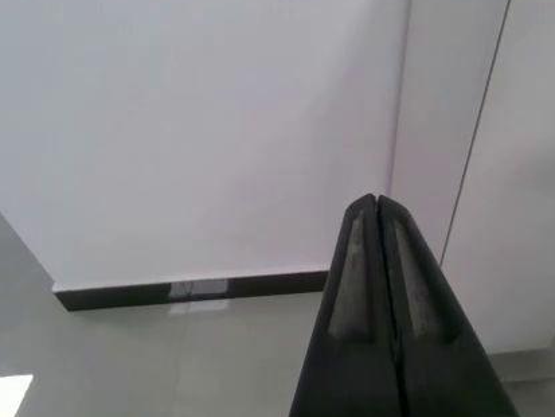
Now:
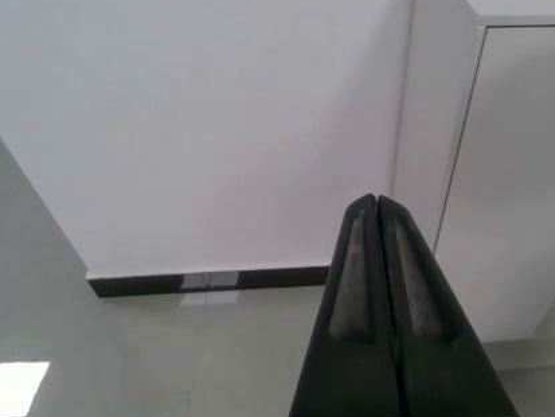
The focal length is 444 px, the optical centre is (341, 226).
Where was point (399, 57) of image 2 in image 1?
[398, 34]
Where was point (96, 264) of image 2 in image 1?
[62, 276]
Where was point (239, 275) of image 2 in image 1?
[228, 282]
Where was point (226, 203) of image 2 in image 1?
[207, 204]
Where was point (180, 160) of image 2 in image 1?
[153, 156]
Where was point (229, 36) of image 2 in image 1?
[201, 11]
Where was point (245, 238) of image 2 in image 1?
[229, 243]
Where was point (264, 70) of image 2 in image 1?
[243, 51]
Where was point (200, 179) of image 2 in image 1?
[177, 177]
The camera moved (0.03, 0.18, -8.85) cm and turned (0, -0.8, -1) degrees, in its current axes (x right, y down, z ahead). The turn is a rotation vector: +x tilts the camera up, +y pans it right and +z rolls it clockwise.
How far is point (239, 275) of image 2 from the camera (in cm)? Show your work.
Match in image 1: (228, 282)
Lens distortion: small
Corrected for the turn = (228, 282) rotated by (0, 0.8, 1) degrees = (234, 280)
Disparity in x = 234 - 239 = -5 px, too small to triangulate
Depth ≈ 105.7 cm
